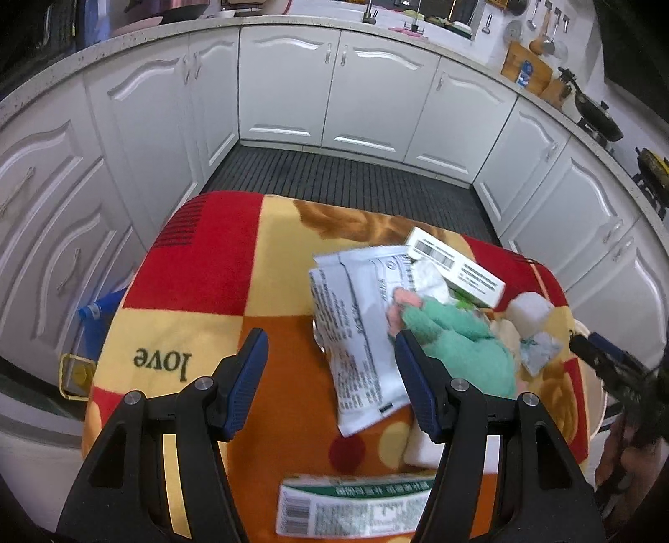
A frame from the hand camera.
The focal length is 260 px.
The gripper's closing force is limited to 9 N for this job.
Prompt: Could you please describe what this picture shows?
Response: A robot's dark gripper reaches over a table with a colourful patterned cover holding printed packages and a bundle of cloths, in a kitchen with white cabinets.

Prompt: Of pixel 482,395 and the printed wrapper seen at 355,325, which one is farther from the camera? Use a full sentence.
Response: Between the printed wrapper seen at 355,325 and pixel 482,395, the one lying at greater depth is the printed wrapper seen at 355,325.

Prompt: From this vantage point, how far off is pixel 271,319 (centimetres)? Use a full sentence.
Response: From the lens, pixel 271,319 is about 20.8 cm away.

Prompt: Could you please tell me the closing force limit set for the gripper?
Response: The gripper's closing force is limited to 9 N.

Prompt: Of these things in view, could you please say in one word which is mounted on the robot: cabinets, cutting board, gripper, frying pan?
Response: Gripper

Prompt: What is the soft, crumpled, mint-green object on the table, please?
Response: A piece of cloth

